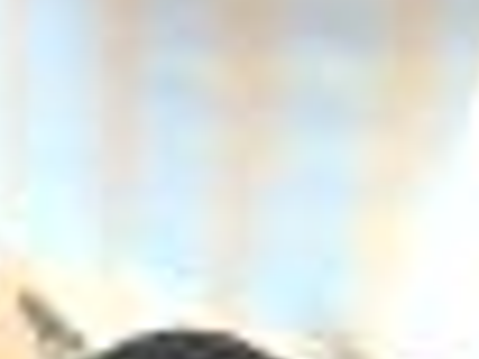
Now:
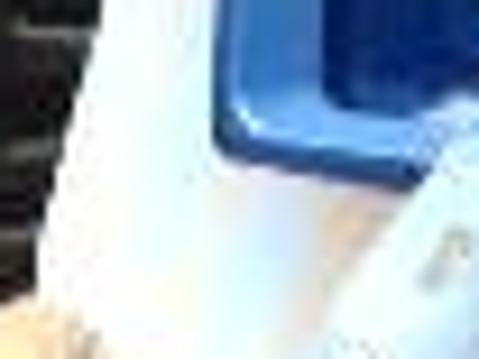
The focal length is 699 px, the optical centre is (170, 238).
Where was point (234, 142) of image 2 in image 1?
out of view
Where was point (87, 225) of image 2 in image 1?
out of view
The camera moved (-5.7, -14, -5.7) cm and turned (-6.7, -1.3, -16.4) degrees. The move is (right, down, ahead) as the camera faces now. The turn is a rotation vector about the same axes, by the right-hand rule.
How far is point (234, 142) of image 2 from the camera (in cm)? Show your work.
In image 1: out of view, so can't triangulate
Depth by eye ≈ 25.3 cm
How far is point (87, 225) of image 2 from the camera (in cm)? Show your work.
In image 1: out of view, so can't triangulate
Depth by eye ≈ 44.3 cm
